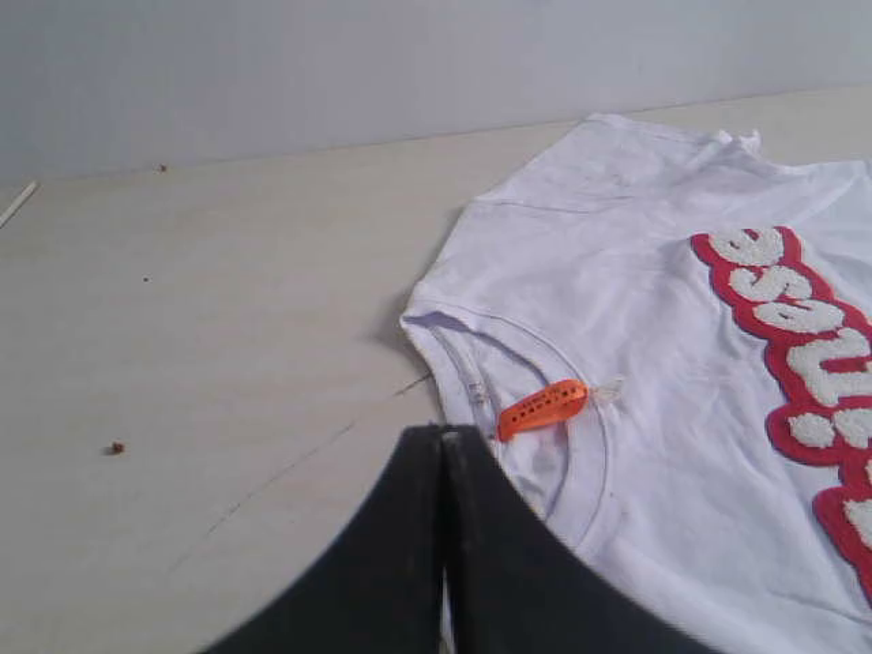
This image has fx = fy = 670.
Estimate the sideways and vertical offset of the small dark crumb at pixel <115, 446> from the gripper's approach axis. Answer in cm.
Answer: 17.4 to the left and 13.1 down
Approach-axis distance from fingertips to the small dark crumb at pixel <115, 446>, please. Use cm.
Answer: 21.3
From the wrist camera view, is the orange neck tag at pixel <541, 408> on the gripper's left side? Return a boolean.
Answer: False
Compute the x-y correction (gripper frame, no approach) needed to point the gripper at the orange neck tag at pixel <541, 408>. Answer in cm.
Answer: 5.3 to the right and 10.1 down
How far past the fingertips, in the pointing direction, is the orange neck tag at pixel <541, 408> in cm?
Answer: 19.9
